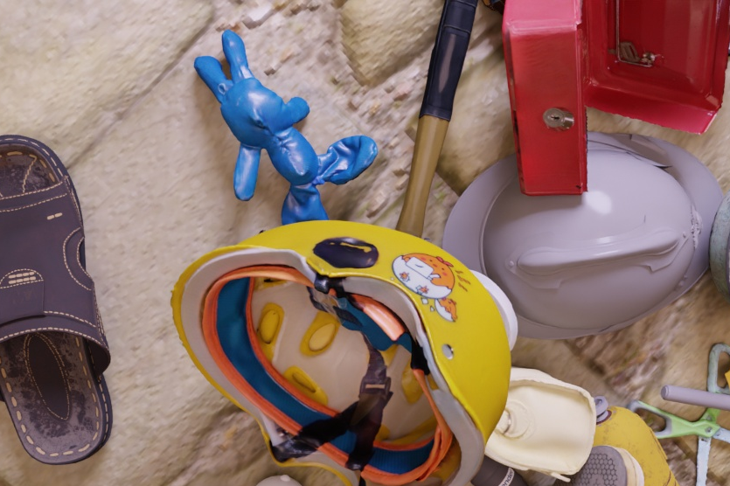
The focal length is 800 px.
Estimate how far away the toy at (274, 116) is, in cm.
64.1
